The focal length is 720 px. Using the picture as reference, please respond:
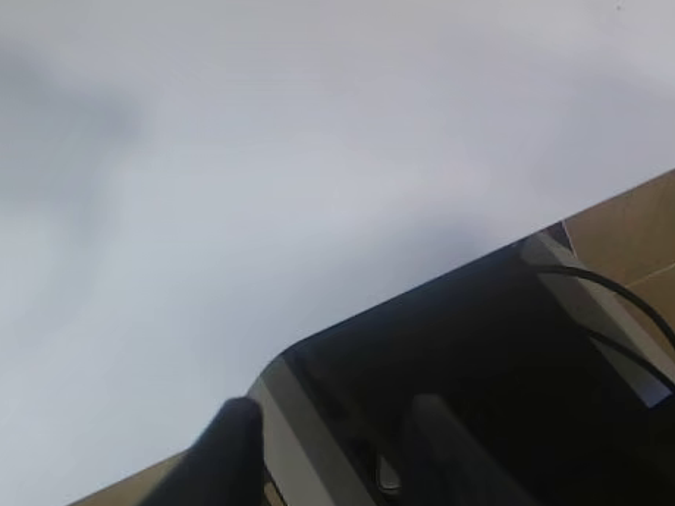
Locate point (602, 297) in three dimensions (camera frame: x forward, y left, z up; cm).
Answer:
(62.6, -22.6, -3.8)

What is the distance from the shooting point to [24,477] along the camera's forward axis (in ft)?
1.049

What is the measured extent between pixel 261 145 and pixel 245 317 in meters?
0.077

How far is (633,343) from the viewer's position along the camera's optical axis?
0.617 m

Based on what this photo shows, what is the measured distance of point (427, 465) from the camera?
9.7cm

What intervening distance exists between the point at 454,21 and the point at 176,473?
10.67 inches

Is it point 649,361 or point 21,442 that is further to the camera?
point 649,361

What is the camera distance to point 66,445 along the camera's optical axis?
1.053ft

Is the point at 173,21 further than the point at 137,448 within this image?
No

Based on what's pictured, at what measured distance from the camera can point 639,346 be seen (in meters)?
0.614

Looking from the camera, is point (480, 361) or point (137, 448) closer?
point (137, 448)

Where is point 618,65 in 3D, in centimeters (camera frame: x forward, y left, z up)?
(33.7, -12.9, 8.6)

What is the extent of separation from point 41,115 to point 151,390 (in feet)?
0.419

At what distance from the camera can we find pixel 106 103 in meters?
0.298

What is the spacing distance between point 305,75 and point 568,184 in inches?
5.28

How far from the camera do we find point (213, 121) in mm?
307

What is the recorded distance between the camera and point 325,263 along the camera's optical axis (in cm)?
32.8

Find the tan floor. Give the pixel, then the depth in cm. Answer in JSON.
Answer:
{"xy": [674, 239], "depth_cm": 121.7}
